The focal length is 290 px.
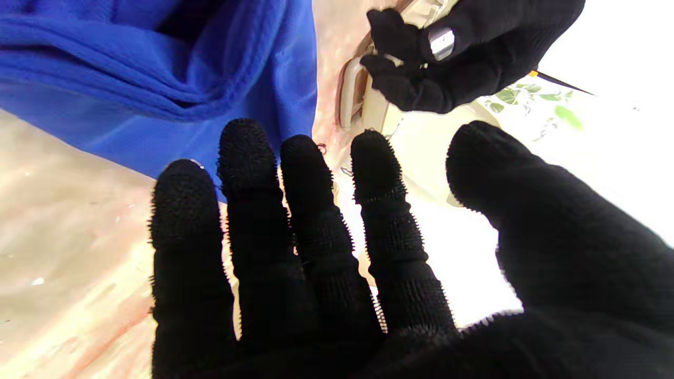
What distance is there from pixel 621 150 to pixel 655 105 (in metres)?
0.299

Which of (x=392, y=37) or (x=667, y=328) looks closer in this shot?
(x=667, y=328)

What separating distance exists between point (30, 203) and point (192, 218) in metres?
0.135

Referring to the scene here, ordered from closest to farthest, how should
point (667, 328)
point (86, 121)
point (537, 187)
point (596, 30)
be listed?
point (667, 328) < point (537, 187) < point (86, 121) < point (596, 30)

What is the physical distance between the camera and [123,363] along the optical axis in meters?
0.300

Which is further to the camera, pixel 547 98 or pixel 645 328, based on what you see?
pixel 547 98

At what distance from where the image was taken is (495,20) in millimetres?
162

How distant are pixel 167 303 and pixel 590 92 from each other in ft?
4.419

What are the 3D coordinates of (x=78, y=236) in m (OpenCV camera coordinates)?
(-0.167, 0.030, 0.182)

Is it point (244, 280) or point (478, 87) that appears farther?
point (478, 87)

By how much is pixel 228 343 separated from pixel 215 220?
0.036m

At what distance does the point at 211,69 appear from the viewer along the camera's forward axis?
0.546 feet

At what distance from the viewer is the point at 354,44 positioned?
0.380m

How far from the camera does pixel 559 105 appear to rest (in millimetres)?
922

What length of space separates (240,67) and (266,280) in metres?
0.134

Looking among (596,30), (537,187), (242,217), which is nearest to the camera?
(537,187)

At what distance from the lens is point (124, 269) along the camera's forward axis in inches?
9.16

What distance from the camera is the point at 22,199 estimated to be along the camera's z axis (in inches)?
5.68

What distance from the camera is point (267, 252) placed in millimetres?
87

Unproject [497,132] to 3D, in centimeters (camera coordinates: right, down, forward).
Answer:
(4.4, -1.5, 7.9)

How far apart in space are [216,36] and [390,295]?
164 millimetres

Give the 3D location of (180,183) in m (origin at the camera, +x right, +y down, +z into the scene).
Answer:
(-0.048, -0.002, 0.087)

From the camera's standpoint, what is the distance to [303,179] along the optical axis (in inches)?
4.11
